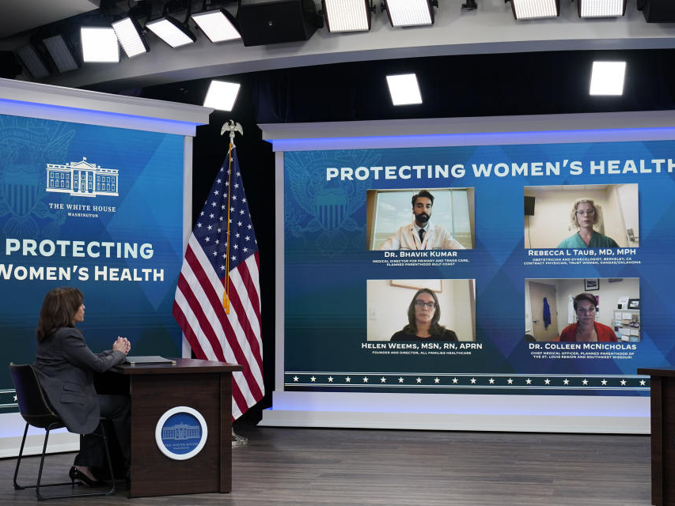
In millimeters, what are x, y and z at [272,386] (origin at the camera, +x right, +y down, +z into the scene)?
(-621, 1278, 7498)

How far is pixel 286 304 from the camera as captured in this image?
730 centimetres

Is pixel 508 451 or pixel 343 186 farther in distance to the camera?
pixel 343 186

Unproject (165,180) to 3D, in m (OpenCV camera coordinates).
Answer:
(-1.49, -0.63, 6.83)

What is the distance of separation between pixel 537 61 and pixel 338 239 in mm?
2388

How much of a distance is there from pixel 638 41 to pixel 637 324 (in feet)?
7.95

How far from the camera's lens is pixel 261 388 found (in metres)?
6.61

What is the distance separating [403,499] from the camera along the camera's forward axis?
4.40m

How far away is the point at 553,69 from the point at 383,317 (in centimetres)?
267

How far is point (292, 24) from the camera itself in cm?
598

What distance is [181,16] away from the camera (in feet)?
21.3

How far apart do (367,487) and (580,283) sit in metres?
3.10

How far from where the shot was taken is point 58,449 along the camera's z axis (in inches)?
238

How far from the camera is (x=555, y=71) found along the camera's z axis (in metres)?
6.81

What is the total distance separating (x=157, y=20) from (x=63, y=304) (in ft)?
9.00

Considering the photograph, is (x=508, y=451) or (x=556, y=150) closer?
(x=508, y=451)

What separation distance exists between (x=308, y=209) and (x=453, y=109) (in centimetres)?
162

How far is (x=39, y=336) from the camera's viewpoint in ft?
14.9

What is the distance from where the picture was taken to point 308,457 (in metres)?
5.74

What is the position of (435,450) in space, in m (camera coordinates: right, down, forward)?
(0.76, 1.52, 6.00)
